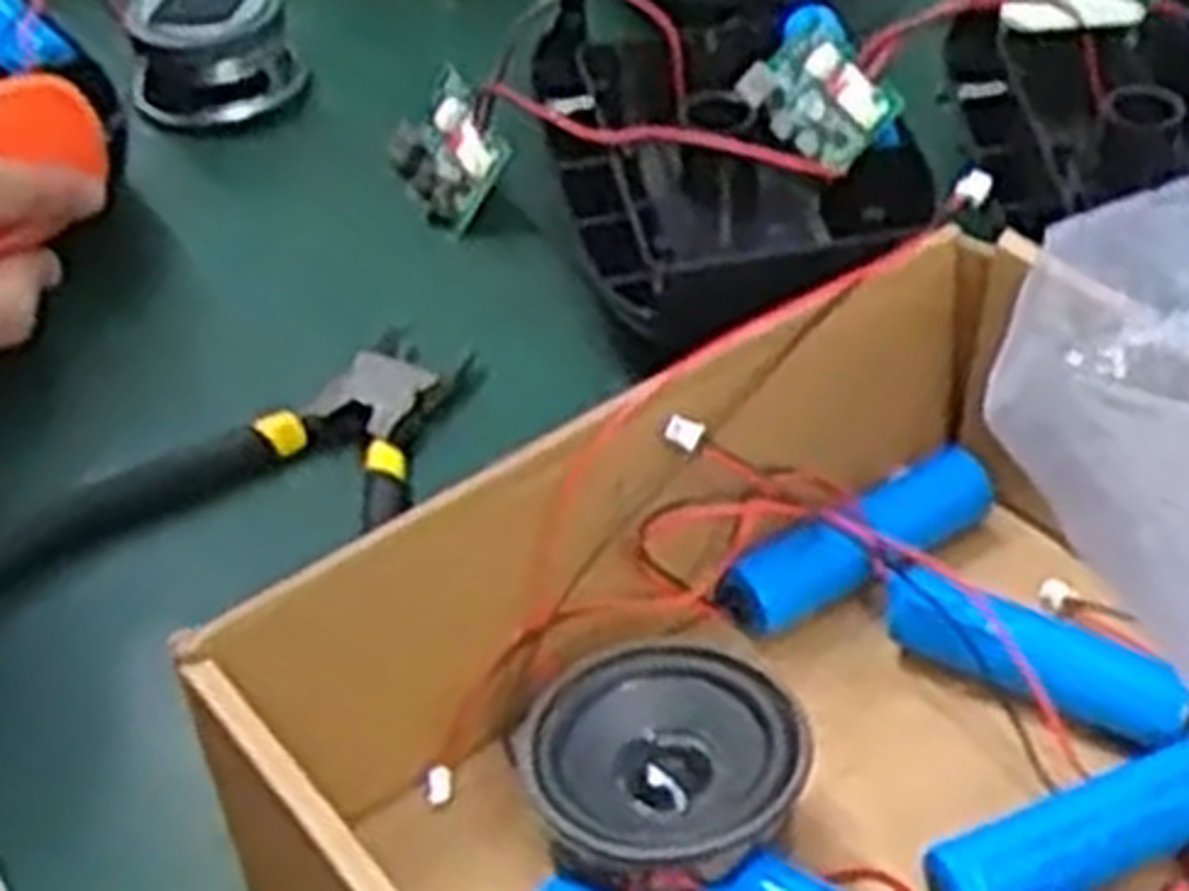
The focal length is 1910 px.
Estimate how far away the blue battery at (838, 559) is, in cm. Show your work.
Edges: (727, 610), (986, 469)
Real span ≈ 6.6 cm
Span in pixels = √((986 - 727)² + (610 - 469)²) = 295 px
Depth = focal length × real span / span in pixels = 1910 × 6.6 / 295 = 42.7 cm
